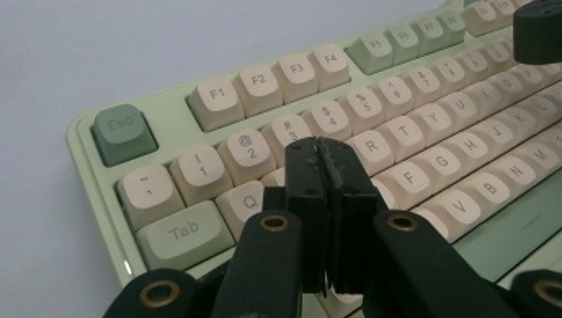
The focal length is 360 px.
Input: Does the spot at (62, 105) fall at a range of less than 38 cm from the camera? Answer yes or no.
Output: Yes
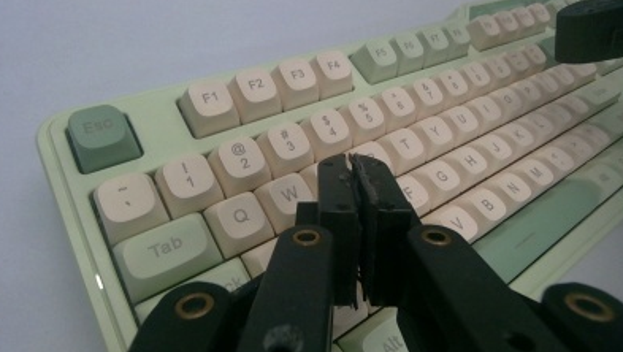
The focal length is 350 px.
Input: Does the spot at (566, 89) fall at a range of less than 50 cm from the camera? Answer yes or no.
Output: Yes
